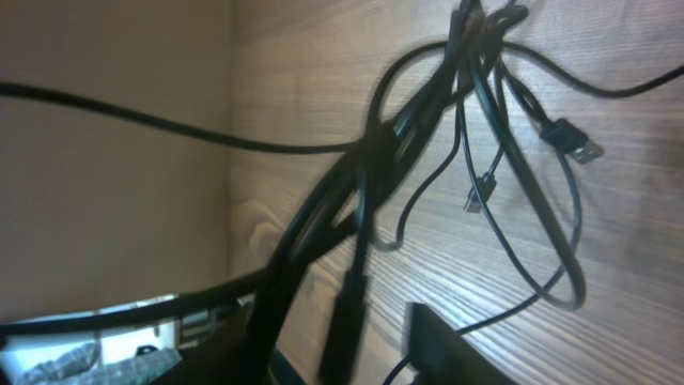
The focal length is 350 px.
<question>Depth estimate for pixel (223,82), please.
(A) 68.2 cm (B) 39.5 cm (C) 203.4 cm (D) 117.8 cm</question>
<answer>(A)</answer>
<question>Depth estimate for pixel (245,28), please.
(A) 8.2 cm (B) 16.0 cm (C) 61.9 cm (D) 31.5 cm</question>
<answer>(C)</answer>
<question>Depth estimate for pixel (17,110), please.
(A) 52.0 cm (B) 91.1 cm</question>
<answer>(A)</answer>
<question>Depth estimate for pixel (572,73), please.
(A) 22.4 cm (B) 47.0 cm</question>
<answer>(A)</answer>
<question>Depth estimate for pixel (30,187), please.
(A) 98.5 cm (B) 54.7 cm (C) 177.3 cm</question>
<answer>(B)</answer>
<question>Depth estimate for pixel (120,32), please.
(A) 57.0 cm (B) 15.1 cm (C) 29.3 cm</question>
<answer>(A)</answer>
